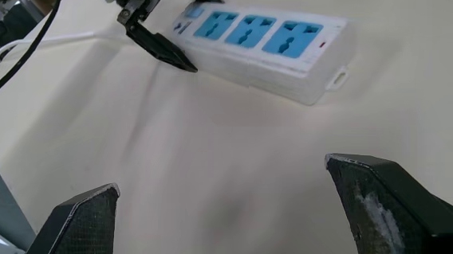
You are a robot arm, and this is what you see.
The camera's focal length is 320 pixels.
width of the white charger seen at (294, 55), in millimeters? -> It's about 57 mm across.
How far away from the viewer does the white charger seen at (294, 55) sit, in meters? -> Somewhere near 0.195 m.
